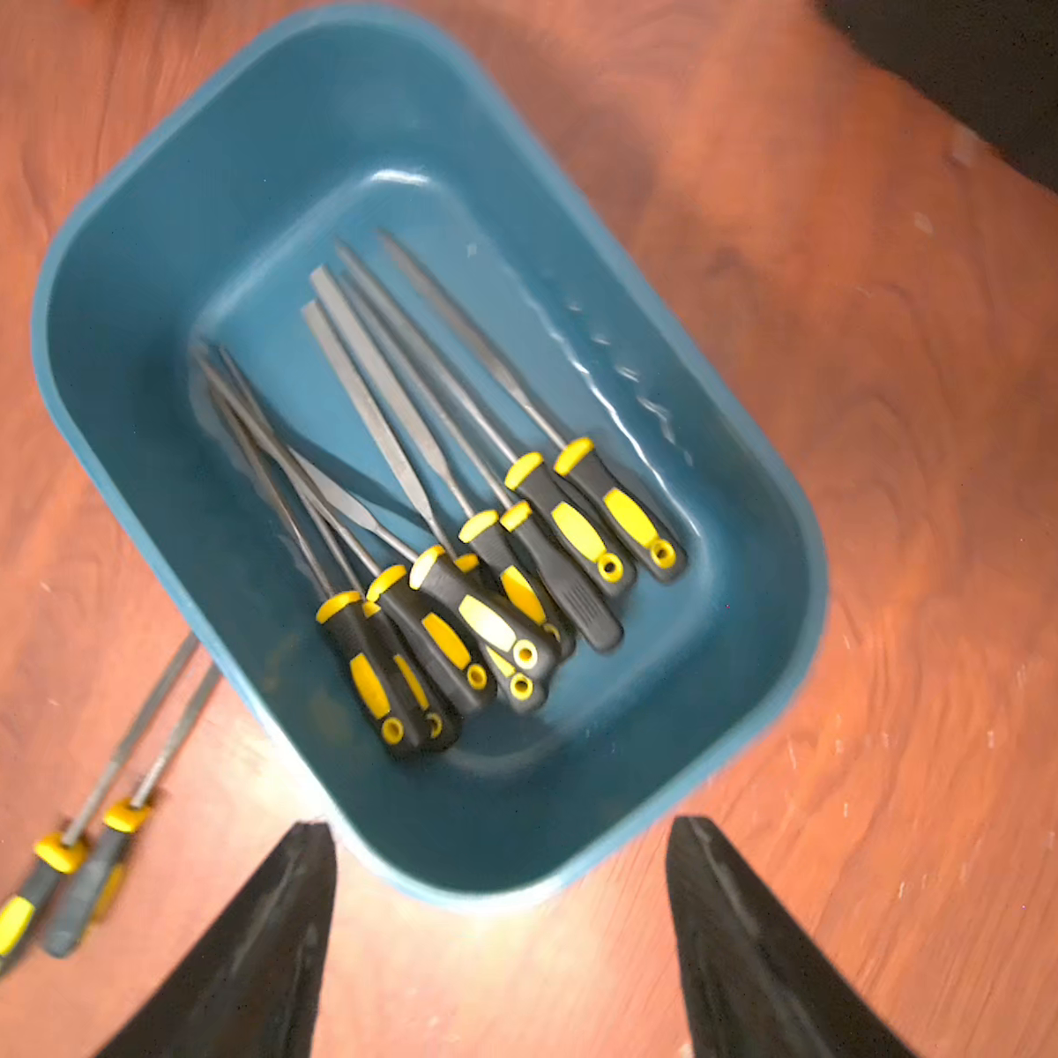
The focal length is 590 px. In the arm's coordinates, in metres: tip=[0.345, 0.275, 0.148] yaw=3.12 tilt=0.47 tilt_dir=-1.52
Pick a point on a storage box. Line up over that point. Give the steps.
Storage box: at (125, 321)
Spot straight below the gripper: (528, 672)
Offset right in the image ≈ -0.152 m
Offset up in the image ≈ 0.122 m
Image right, in the arm's axes = (cos(yaw), sin(yaw)) = (cos(3.12), sin(3.12)) = (-1.000, 0.022)
Image up, in the arm's axes = (-sin(yaw), cos(yaw)) = (-0.022, -1.000)
Move = offset right * image right + offset up * image up = -0.152 * (-1.000, 0.022) + 0.122 * (-0.022, -1.000) = (0.149, -0.125) m
New position = tip + move = (0.345, 0.275) + (0.149, -0.125) = (0.494, 0.150) m
Distance to move = sqrt(0.149^2 + (-0.125)^2) = 0.194 m
Lined up before the move (within 0.02 m)? 0.194 >= 0.02, so no
